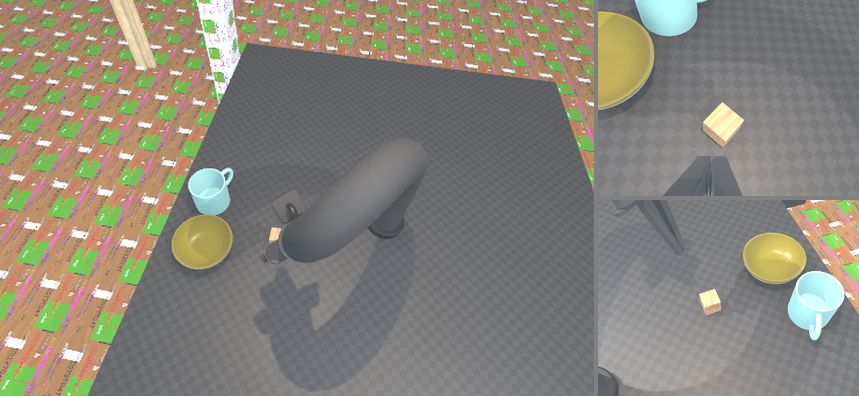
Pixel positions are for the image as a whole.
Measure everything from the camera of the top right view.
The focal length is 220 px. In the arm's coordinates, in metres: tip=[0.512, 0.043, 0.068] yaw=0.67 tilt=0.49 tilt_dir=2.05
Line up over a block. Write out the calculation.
Block: pixel (722, 124)
Spot straight below the gripper: (707, 180)
Gap right in the picture ≈ 0.014 m
Gap up in the picture ≈ 0.056 m
Picture right, in the arm's axes = (cos(yaw), sin(yaw)) = (cos(0.67), sin(0.67)) = (0.784, 0.621)
Picture up, in the arm's axes = (-sin(yaw), cos(yaw)) = (-0.621, 0.784)
Move = gap right × picture right + gap up × picture up = 0.014 × (0.784, 0.621) + 0.056 × (-0.621, 0.784) = (-0.024, 0.053) m
Goal = tip + move = (0.512, 0.043) + (-0.024, 0.053) = (0.488, 0.096) m
Distance to move = √((-0.024)² + 0.053²) = 0.058 m
Lined up before the move (within 0.02 m)? 0.058 ≥ 0.02, so no
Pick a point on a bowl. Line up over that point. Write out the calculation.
Bowl: pixel (601, 60)
Spot straight below the gripper: (707, 180)
Gap right in the picture ≈ -0.147 m
Gap up in the picture ≈ 0.148 m
Picture right, in the arm's axes = (cos(yaw), sin(yaw)) = (cos(0.67), sin(0.67)) = (0.784, 0.621)
Picture up, in the arm's axes = (-sin(yaw), cos(yaw)) = (-0.621, 0.784)
Move = gap right × picture right + gap up × picture up = -0.147 × (0.784, 0.621) + 0.148 × (-0.621, 0.784) = (-0.207, 0.025) m
Goal = tip + move = (0.512, 0.043) + (-0.207, 0.025) = (0.305, 0.068) m
Distance to move = √((-0.207)² + 0.025²) = 0.209 m
Lined up before the move (within 0.02 m)? 0.209 ≥ 0.02, so no
